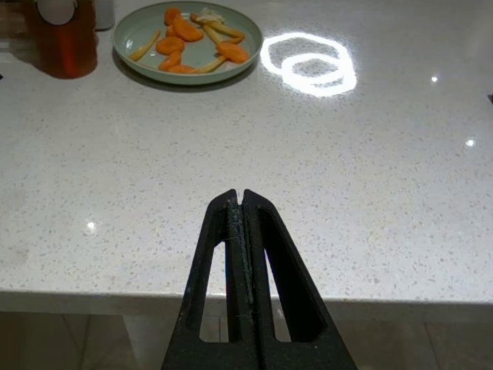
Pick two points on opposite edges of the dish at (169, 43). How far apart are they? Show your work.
True size ~ 19.9 cm
Endpoints: (114, 43), (261, 43)
Apparent size = 261 - 114 = 147 px
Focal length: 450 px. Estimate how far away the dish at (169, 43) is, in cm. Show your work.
Distance = focal length * true size / apparent size = 450 * 19.9 / 147 = 60.9 cm
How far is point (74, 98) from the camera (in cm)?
53.1
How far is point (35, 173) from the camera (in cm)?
45.1
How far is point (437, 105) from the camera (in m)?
0.549
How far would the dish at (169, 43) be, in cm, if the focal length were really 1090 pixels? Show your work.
Distance = focal length * true size / apparent size = 1090 * 19.9 / 147 = 147.6 cm
